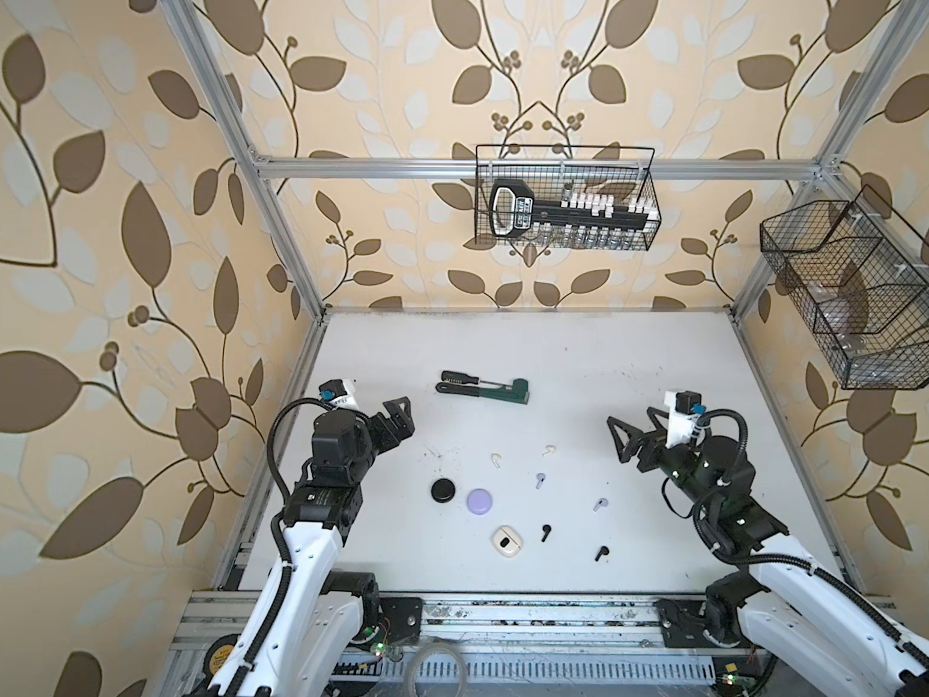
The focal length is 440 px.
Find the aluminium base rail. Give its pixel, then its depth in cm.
(442, 620), 76.8 cm
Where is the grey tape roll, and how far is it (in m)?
(412, 661), 0.686 m
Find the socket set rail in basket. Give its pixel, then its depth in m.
(577, 217), 0.846 m
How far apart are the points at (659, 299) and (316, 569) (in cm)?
105.3
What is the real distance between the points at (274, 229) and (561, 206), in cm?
67.4
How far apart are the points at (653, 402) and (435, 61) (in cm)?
83.6
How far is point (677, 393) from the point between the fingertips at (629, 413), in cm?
12.3
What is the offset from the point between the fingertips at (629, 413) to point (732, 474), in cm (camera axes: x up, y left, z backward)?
-5.1, -7.2, 21.7
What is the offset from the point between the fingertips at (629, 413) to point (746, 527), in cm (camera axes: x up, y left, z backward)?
-12.6, -9.9, 19.9
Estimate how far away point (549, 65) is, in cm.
79.8
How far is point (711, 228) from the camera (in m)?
1.065
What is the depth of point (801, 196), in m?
0.972
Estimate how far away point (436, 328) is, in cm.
123.0
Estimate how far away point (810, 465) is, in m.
0.983
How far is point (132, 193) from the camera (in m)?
0.657
